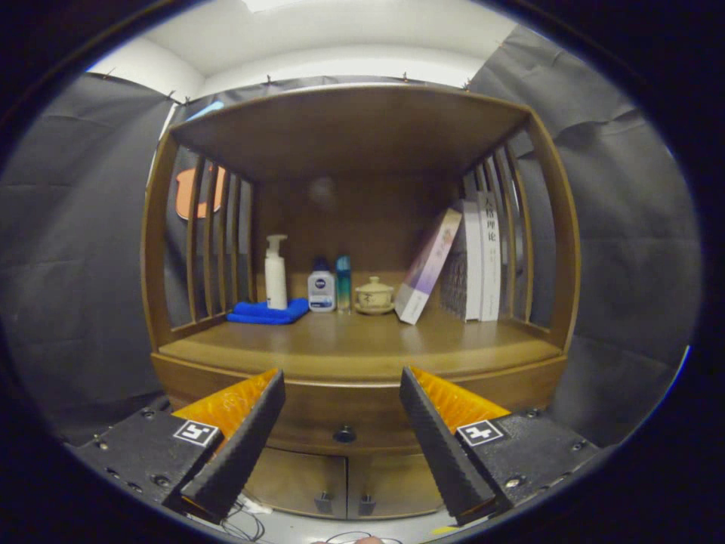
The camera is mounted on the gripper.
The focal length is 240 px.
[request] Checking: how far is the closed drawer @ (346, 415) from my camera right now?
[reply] Around 208 millimetres.
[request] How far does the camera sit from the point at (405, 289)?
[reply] Around 491 millimetres.
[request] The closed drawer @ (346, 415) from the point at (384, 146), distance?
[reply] Around 472 millimetres.
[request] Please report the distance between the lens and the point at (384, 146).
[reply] Around 389 millimetres.
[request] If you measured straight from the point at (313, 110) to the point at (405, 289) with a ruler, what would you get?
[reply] Around 405 millimetres.
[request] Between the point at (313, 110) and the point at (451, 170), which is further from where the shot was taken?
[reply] The point at (451, 170).
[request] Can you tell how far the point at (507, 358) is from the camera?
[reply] Around 232 millimetres.
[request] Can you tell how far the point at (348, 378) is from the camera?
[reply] Around 224 millimetres.
